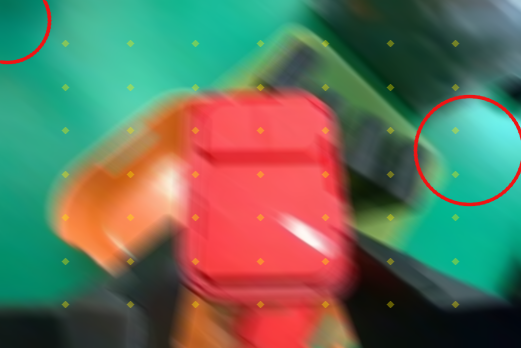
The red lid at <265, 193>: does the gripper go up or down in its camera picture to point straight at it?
Up

